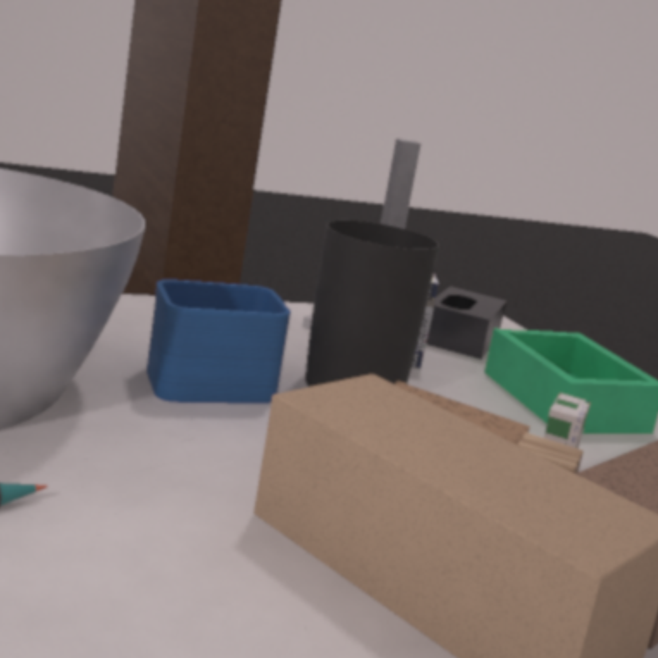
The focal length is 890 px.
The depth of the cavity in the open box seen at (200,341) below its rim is 6.1 cm.
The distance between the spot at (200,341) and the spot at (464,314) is 28.5 cm.
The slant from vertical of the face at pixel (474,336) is 1°.
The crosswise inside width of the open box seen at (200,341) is 6.0 cm.
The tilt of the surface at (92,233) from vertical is 13°.
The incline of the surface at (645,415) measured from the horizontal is 90°.
